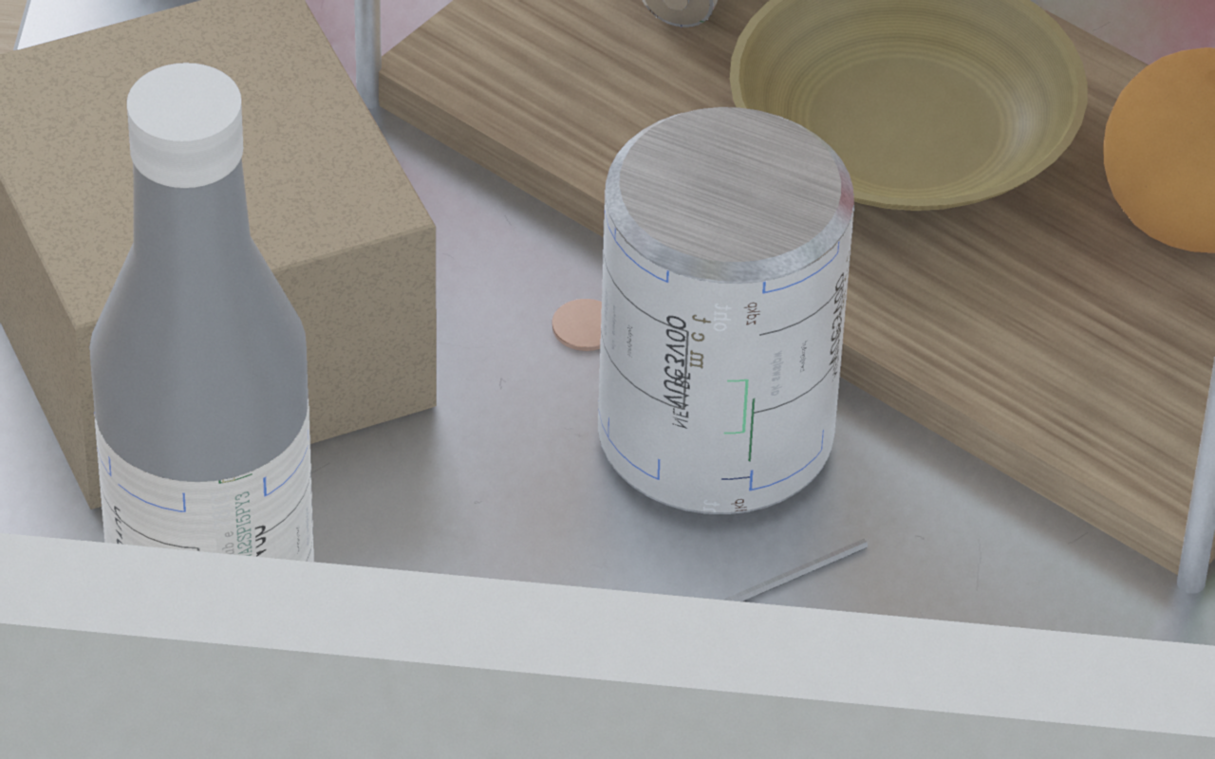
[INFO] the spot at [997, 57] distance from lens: 1.57 metres.
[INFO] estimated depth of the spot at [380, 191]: 1.44 metres.
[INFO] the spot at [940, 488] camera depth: 1.47 metres.
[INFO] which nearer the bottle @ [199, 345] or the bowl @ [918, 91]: The bottle.
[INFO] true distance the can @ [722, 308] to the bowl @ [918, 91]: 0.20 metres.
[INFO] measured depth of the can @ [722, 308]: 1.39 metres.
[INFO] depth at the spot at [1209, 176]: 1.48 metres.
